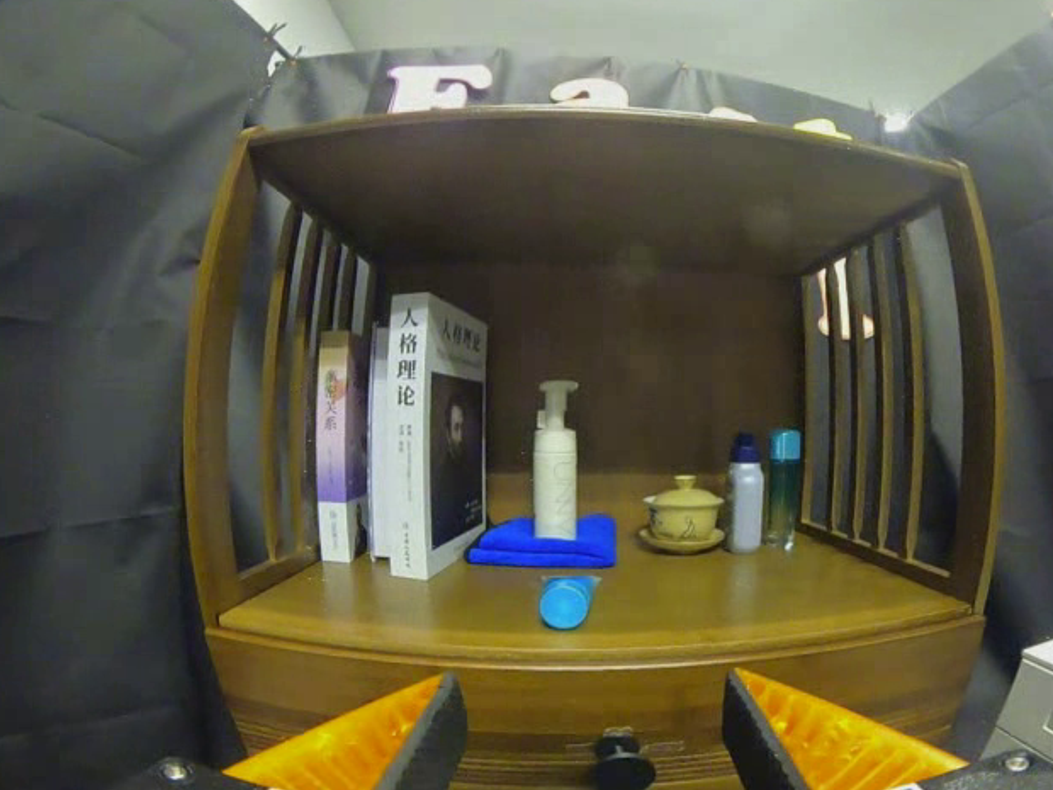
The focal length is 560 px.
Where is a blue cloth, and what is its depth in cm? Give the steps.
Location: (512, 547)
Endpoints: (479, 540), (617, 540)
Span in pixels = 617 − 479 = 138 px
Physical span ≈ 13.3 cm
Distance = focal length × physical span ÷ span in pixels = 560 × 13.3 ÷ 138 = 54.0 cm
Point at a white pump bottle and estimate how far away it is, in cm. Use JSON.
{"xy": [549, 442], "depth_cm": 55.5}
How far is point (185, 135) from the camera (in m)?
0.781
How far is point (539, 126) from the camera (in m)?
0.323
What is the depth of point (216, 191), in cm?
89.0
